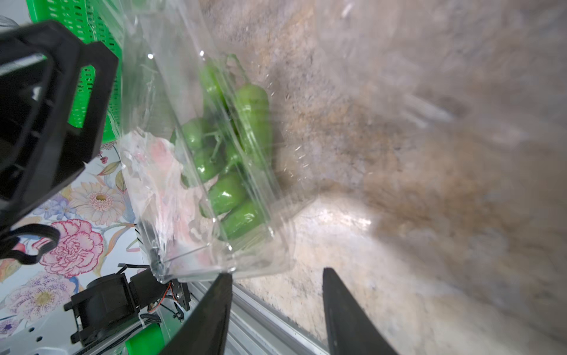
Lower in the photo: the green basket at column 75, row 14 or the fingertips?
the fingertips
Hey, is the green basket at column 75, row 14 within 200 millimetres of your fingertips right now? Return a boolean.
false
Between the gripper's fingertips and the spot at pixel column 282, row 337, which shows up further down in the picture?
the spot at pixel column 282, row 337
